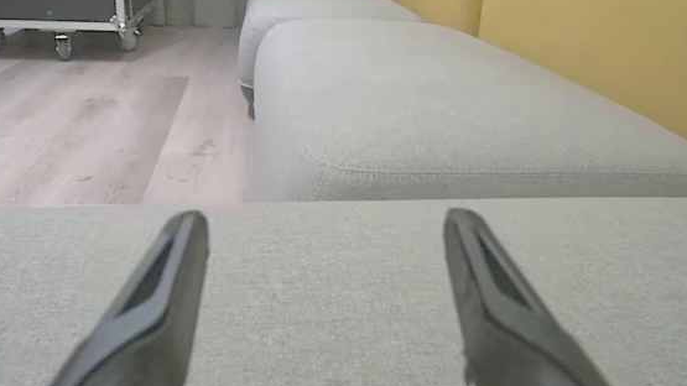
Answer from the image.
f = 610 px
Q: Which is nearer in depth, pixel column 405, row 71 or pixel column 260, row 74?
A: pixel column 405, row 71
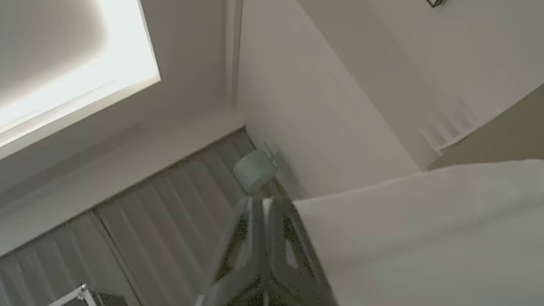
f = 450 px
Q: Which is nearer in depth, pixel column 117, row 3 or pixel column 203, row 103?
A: pixel column 117, row 3
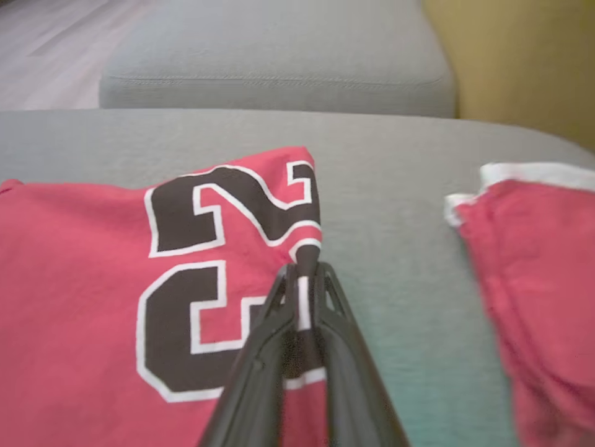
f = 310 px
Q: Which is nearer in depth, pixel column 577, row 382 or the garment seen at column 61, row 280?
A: pixel column 577, row 382
